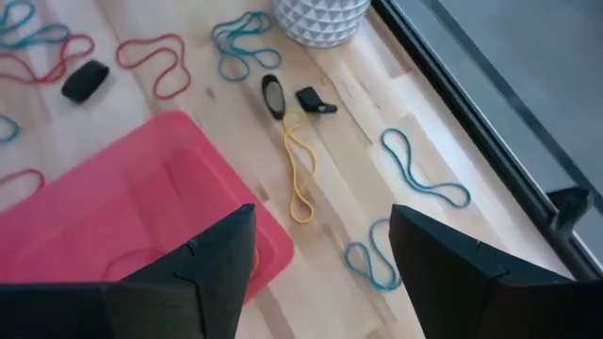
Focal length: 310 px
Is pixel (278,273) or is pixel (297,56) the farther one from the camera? pixel (297,56)
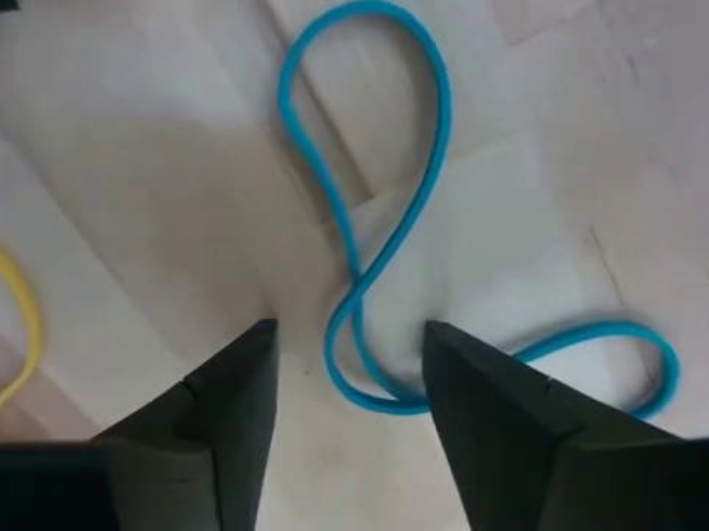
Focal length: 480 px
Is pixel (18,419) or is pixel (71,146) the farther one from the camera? pixel (18,419)
